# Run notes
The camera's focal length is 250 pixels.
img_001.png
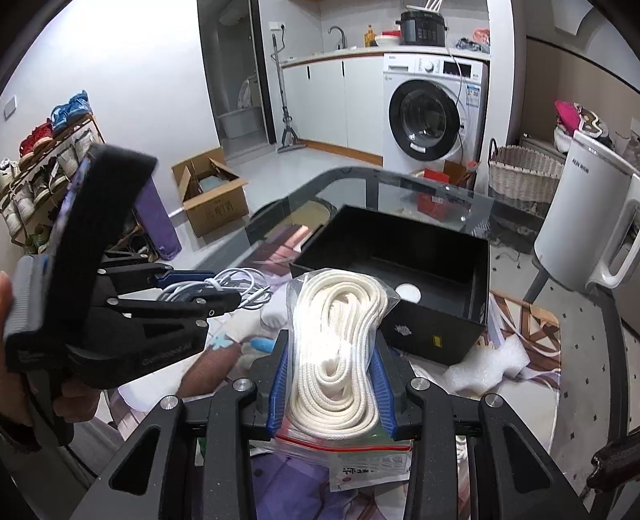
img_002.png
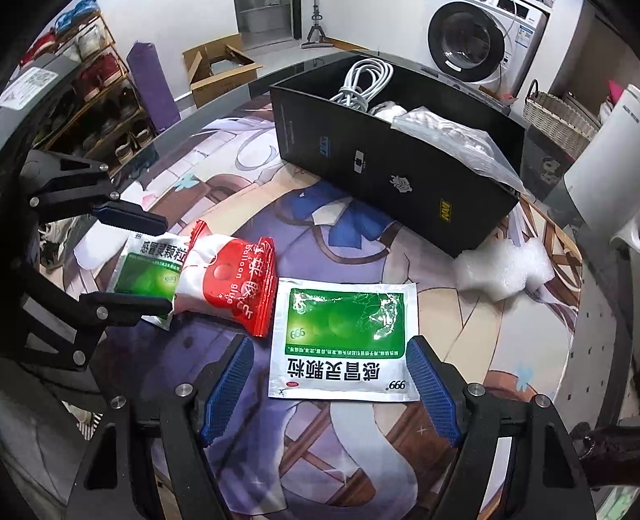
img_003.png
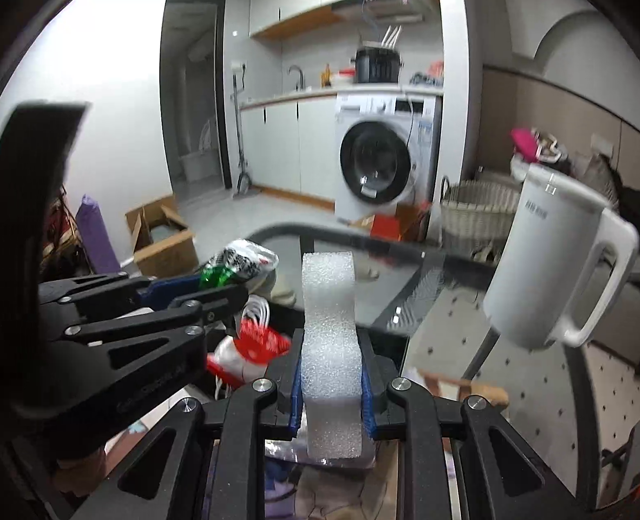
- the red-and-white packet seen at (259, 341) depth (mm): 203
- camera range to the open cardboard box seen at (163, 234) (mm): 1096
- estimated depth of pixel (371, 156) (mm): 1342
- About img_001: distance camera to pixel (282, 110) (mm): 2061
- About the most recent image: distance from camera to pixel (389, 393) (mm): 71
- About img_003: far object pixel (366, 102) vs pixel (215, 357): pixel (366, 102)
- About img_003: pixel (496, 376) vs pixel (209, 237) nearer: pixel (496, 376)
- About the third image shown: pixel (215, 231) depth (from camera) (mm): 1638
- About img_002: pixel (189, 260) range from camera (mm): 141
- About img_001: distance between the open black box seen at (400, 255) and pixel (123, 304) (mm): 283
